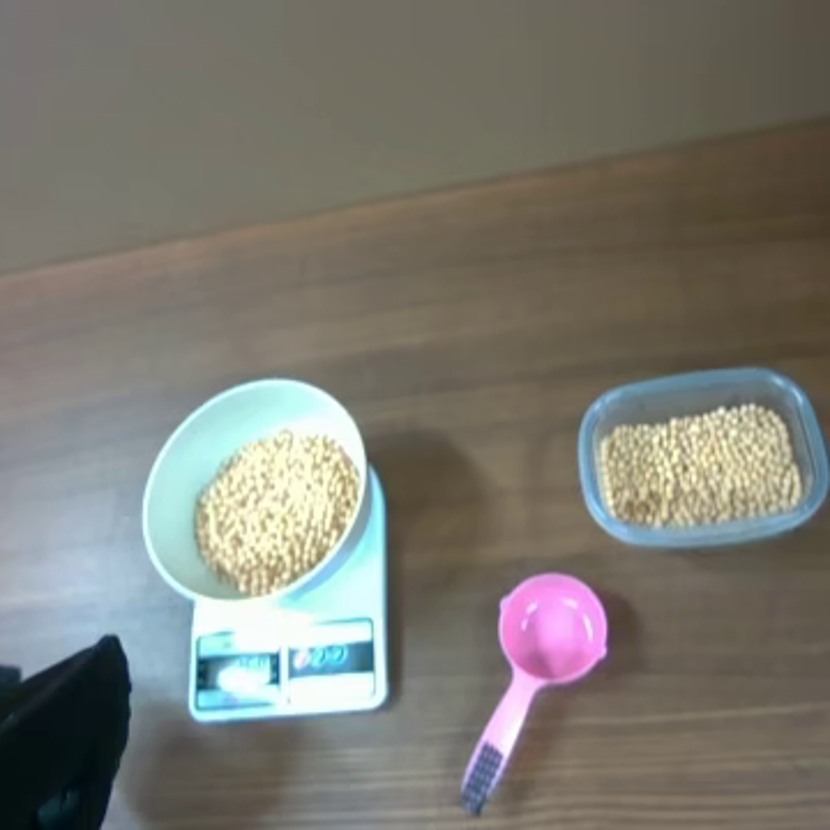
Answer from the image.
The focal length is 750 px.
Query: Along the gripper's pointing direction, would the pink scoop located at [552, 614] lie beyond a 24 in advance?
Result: No
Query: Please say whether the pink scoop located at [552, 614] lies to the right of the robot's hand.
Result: Yes
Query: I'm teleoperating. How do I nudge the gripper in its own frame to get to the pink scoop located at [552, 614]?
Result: 1.6 in to the right, then 10.9 in down, then 13.8 in forward
